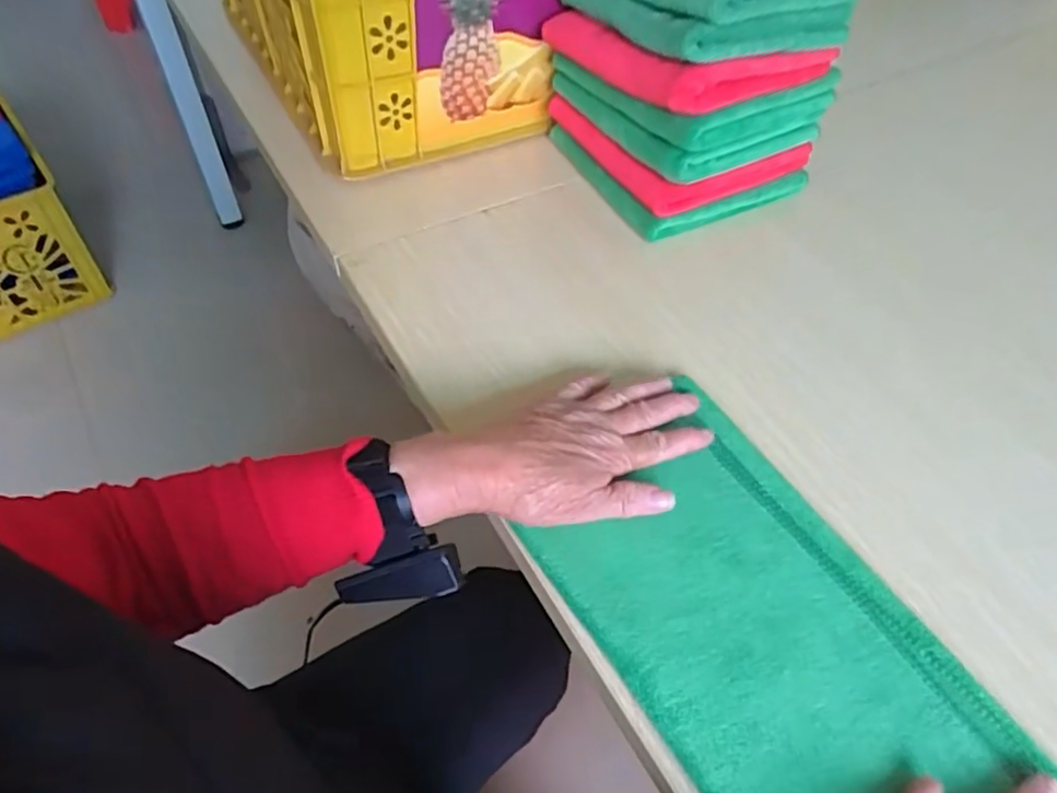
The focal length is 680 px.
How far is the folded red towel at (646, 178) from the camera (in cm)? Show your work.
Edge pixels: (547, 110), (809, 159)
Physical size ≈ 23.1 cm
Size in pixels = √((809 − 547)² + (159 − 110)²) = 267 px
Depth = focal length × physical size ÷ size in pixels = 680 × 23.1 ÷ 267 = 58.8 cm
